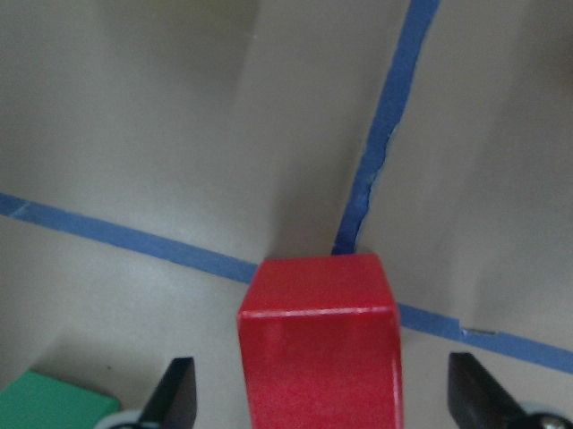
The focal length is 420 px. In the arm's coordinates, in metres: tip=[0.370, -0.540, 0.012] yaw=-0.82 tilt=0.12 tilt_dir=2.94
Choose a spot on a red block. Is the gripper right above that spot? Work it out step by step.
Red block: at (318, 349)
Going straight down, the gripper lands at: (318, 364)
Offset right in the picture ≈ 0.001 m
Offset up in the picture ≈ 0.022 m
Picture right, in the arm's axes = (cos(yaw), sin(yaw)) = (cos(-0.82), sin(-0.82)) = (0.682, -0.731)
Picture up, in the arm's axes = (-sin(yaw), cos(yaw)) = (0.731, 0.682)
Move = offset right · picture right + offset up · picture up = 0.001 · (0.682, -0.731) + 0.022 · (0.731, 0.682) = (0.017, 0.014) m
Goal = tip + move = (0.370, -0.540) + (0.017, 0.014) = (0.387, -0.526) m
Length of the move = √(0.017² + 0.014²) = 0.022 m
Lined up (within 0.02 m)? 0.022 ≥ 0.02, so no
